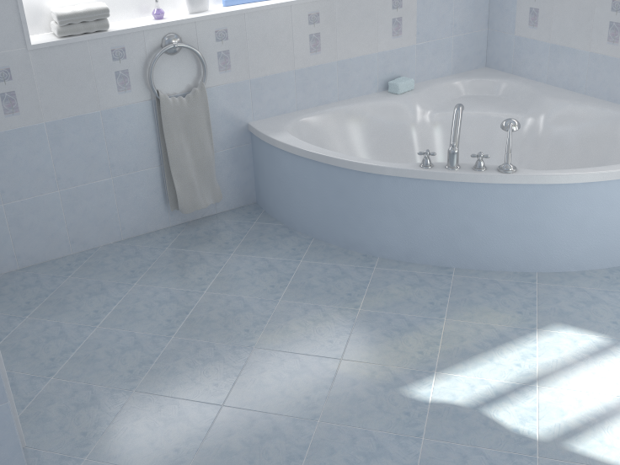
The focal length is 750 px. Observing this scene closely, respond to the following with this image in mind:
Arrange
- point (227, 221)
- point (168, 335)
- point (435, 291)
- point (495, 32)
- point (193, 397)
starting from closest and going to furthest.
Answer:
point (193, 397), point (168, 335), point (435, 291), point (227, 221), point (495, 32)

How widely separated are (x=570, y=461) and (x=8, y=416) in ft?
5.33

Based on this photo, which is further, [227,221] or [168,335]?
[227,221]

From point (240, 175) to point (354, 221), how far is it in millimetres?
773

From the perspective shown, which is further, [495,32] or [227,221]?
[495,32]

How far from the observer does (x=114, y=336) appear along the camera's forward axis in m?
2.90

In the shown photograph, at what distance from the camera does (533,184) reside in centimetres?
302

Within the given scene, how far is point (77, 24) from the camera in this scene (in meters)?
3.16

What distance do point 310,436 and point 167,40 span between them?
1917 millimetres

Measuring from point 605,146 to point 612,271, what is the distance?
2.46ft

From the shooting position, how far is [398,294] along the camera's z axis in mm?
3090

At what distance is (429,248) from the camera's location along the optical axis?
3253mm

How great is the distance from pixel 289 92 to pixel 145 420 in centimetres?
194

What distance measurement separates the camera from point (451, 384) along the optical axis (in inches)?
101

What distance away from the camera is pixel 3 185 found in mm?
3232

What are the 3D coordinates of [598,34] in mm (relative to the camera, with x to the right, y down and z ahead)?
(1387, -957, 3671)

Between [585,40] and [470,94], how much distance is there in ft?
2.24

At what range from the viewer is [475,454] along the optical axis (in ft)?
7.51

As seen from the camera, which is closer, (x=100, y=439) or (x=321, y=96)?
(x=100, y=439)

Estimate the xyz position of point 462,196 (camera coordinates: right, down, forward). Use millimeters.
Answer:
(623, -147, 3099)

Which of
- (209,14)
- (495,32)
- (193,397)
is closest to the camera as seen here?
(193,397)

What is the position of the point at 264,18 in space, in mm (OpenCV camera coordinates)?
(-221, -1030, 3569)

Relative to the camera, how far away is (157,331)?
2.92m
